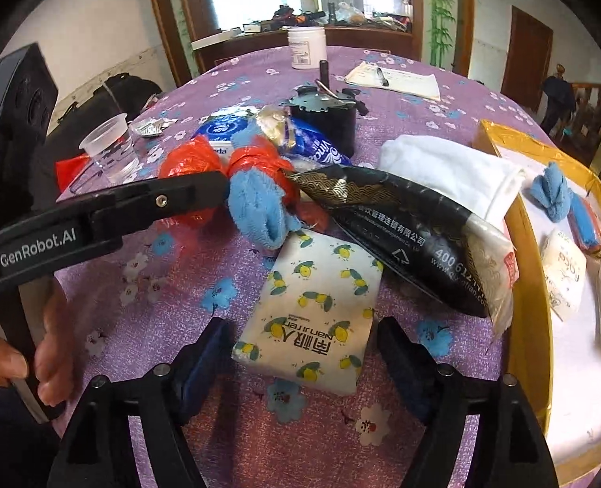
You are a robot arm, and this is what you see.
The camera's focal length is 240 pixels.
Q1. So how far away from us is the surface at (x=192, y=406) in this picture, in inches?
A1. Roughly 2.5 inches

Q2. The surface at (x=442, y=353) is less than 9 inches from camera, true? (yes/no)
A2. Yes

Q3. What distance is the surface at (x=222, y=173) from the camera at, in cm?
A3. Roughly 11.7 centimeters

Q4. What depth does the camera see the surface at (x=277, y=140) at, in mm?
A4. Roughly 147 millimeters

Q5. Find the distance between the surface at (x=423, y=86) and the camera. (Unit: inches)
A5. Roughly 13.7 inches

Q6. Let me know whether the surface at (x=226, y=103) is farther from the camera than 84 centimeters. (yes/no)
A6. No

